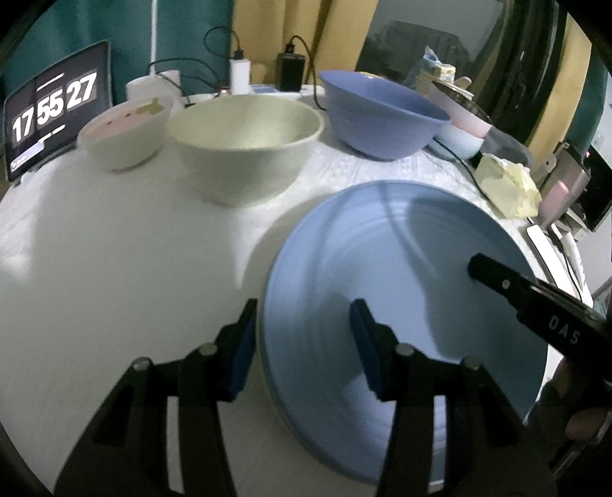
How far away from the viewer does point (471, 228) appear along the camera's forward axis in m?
0.150

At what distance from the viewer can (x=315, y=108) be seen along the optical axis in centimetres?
33.4

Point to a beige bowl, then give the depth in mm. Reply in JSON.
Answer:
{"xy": [244, 152], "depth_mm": 120}

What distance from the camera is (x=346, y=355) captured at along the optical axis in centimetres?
10.6

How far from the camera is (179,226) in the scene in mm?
157

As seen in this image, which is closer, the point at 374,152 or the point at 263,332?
the point at 263,332

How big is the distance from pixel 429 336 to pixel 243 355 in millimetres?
106

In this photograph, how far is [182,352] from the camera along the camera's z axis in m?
0.105

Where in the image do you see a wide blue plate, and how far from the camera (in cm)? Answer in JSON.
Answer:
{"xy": [402, 249], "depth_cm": 15.2}

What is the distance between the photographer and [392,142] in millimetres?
211

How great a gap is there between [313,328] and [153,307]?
3.78 inches

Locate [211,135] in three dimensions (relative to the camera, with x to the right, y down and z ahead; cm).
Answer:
(-8.4, -10.1, 18.4)

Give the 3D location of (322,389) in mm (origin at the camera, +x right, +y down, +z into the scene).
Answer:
(8, 63, 88)

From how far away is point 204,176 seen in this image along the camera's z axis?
13.8 centimetres

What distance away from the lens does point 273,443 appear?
85 mm

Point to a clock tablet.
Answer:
(53,107)

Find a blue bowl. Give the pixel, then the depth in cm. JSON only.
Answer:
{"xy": [382, 118], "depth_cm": 18.4}

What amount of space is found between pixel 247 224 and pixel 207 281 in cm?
5.3

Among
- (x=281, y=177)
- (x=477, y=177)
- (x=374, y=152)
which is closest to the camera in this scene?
(x=281, y=177)

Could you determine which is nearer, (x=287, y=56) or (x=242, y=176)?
(x=242, y=176)

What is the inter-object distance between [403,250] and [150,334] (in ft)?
0.558

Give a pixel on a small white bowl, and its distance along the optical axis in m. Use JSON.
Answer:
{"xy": [122, 133], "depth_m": 0.143}
